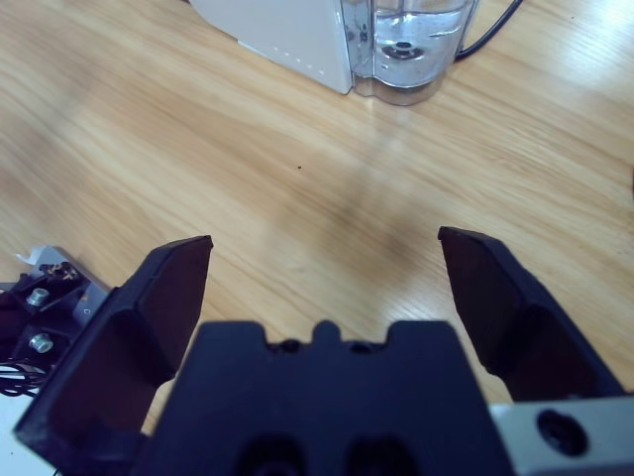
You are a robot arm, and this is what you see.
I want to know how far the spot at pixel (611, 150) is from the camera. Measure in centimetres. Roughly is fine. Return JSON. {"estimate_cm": 22}
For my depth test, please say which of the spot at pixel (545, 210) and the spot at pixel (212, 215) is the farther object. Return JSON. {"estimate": "spot at pixel (212, 215)"}
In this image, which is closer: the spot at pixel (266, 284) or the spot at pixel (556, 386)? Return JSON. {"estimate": "spot at pixel (556, 386)"}
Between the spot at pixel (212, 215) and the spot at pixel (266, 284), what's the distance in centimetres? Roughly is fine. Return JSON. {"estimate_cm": 8}
